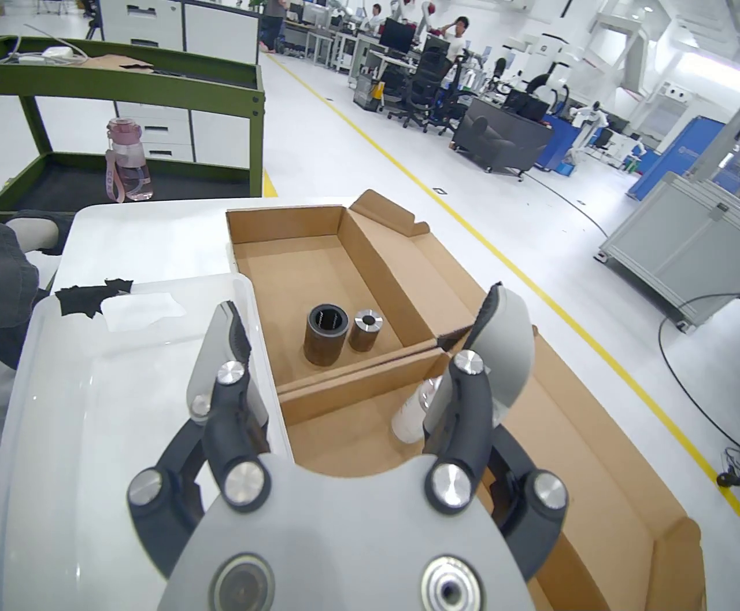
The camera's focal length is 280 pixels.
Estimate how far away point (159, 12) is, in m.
1.18
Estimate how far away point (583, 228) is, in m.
3.04
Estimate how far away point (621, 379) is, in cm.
143.1
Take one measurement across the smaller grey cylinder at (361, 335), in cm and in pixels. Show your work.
True size ≈ 6.2 cm
Endpoints: (355, 350), (373, 311)
Apparent size = √((373 − 355)² + (350 − 311)²) = 43 px
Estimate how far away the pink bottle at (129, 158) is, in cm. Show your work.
True size ≈ 10.2 cm
Endpoints: (105, 161), (145, 157)
Apparent size = √((145 − 105)² + (161 − 157)²) = 40 px
Depth = focal length × true size ÷ apparent size = 280 × 10.2 ÷ 40 = 71.4 cm
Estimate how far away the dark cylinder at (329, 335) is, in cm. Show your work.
True size ≈ 4.9 cm
Endpoints: (305, 332), (345, 338)
Apparent size = √((345 − 305)² + (338 − 332)²) = 40 px
Depth = focal length × true size ÷ apparent size = 280 × 4.9 ÷ 40 = 34.3 cm
